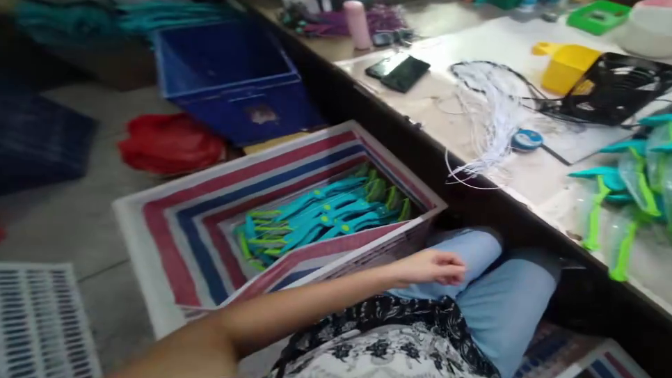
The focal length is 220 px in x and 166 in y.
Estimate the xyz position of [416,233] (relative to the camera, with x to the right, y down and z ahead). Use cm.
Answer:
(34.0, 25.8, 92.2)

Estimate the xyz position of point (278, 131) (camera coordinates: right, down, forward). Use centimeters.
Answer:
(-21.1, -31.7, 111.2)

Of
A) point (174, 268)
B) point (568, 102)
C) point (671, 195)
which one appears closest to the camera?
point (671, 195)

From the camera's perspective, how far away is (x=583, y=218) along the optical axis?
0.856ft

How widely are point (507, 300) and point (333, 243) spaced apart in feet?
1.88

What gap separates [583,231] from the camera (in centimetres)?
25.1

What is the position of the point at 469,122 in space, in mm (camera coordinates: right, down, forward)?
(290, -205, 441)

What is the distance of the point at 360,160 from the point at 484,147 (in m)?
0.76

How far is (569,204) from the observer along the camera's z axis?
28.4cm

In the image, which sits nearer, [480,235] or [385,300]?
[385,300]

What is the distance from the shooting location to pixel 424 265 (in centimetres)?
29.8

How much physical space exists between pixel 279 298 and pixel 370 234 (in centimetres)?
45.6

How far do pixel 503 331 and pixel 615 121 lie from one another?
0.63m

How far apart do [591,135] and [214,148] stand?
49.60 inches

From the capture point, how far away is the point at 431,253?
0.31 metres

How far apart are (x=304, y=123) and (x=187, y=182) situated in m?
0.48

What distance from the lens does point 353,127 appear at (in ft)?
3.03

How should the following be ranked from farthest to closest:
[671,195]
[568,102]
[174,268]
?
[174,268] → [568,102] → [671,195]

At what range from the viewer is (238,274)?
1.10 m

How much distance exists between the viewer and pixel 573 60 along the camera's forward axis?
37.0 centimetres

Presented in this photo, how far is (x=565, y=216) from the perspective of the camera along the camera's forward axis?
27.6 cm

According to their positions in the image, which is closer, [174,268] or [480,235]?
[480,235]
